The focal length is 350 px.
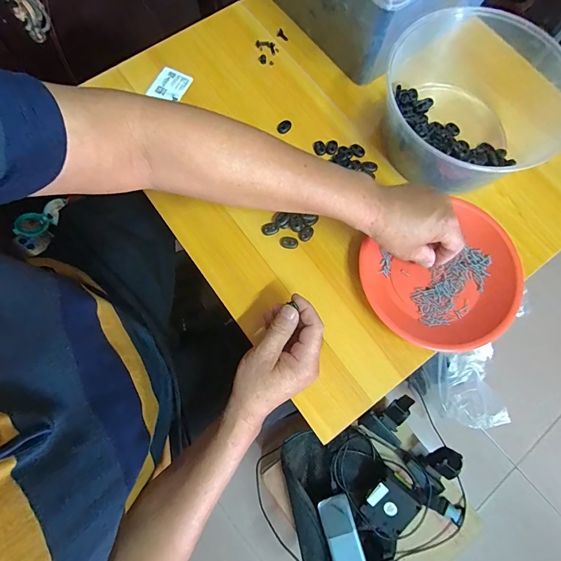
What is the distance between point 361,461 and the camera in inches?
25.15

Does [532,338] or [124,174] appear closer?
[124,174]

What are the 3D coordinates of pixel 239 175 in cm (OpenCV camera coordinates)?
(-3.7, -9.4, 31.2)

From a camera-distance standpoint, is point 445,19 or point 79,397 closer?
point 79,397

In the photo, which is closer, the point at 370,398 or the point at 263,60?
the point at 370,398

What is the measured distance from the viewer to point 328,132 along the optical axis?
51.0cm

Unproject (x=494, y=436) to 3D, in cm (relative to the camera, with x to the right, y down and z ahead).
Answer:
(57.9, 42.0, 94.7)

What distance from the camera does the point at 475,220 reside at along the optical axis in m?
0.459

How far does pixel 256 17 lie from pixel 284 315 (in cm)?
49.0

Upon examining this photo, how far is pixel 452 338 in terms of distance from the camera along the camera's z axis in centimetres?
41.5

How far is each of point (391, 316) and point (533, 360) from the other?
90.0 cm

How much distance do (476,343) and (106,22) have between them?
745 mm

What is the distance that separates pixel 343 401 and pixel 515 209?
356 millimetres

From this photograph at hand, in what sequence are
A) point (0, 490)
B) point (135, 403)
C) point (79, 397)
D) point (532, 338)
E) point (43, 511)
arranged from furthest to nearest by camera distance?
point (532, 338) > point (135, 403) > point (79, 397) > point (43, 511) > point (0, 490)

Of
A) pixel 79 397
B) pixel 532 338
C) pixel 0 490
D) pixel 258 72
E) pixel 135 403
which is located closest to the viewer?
pixel 0 490

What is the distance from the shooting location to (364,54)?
466mm

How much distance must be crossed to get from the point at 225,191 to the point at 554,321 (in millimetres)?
1193

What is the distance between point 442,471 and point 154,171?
2.148ft

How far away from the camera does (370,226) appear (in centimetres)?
36.0

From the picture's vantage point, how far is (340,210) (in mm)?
340

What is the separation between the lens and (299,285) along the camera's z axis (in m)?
0.452

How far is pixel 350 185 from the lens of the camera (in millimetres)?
342

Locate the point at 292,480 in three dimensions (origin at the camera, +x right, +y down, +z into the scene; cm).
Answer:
(2.2, 35.6, 62.1)
